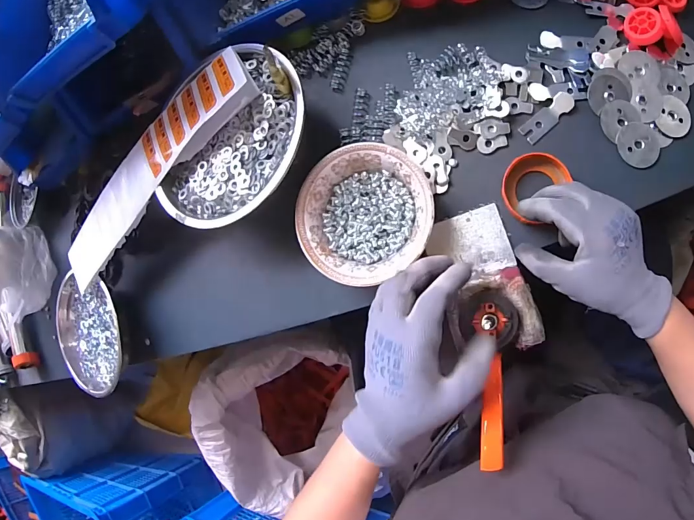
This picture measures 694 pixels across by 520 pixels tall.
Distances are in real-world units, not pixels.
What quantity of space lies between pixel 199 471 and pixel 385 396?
1.069m

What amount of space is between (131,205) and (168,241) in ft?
0.254

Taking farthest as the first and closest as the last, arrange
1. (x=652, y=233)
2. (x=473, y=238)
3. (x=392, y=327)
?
(x=652, y=233) > (x=473, y=238) > (x=392, y=327)

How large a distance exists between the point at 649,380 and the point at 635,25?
420mm

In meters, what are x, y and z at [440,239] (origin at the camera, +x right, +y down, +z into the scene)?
(0.085, -0.018, 0.359)

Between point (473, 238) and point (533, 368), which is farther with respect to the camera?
point (533, 368)

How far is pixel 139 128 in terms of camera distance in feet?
1.326

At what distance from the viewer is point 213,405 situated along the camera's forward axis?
567 millimetres

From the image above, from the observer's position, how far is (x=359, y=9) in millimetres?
383

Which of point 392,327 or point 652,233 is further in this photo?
point 652,233

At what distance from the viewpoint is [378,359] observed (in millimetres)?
291

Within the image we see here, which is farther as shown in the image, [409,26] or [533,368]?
[533,368]

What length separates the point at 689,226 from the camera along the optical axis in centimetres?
46.8

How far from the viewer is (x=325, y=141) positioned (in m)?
0.397

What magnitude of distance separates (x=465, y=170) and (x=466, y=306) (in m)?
0.128

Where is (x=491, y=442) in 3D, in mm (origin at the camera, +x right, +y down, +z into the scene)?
(104, 145, 275)

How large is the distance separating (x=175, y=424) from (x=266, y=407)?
359 mm

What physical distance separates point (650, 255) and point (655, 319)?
21.3 cm

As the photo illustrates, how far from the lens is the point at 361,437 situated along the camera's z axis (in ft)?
0.969

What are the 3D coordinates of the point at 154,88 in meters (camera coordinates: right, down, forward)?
(-0.221, -0.175, 0.376)

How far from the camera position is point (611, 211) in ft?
0.871

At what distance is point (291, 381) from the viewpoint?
2.737 feet

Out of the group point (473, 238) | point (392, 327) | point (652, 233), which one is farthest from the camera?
point (652, 233)
